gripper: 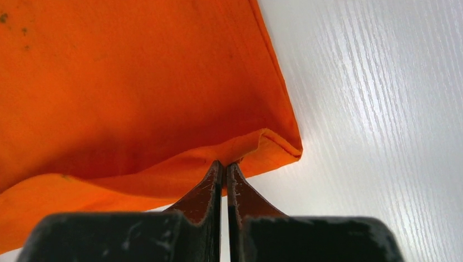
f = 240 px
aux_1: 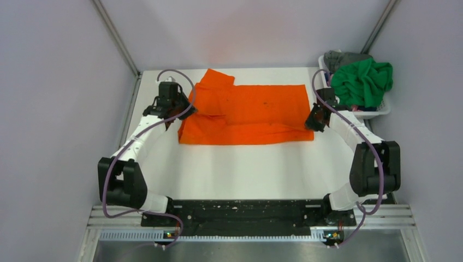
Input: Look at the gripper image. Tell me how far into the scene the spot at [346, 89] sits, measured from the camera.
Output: 17.6 cm
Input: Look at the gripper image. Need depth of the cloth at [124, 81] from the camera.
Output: 21.5 cm
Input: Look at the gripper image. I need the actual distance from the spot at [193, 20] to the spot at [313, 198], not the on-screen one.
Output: 18.2 cm
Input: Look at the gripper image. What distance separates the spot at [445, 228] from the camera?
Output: 20.0 cm
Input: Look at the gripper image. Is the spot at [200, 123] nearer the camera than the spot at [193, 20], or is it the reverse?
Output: the spot at [193, 20]
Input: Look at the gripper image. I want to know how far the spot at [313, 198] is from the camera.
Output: 21.8 cm
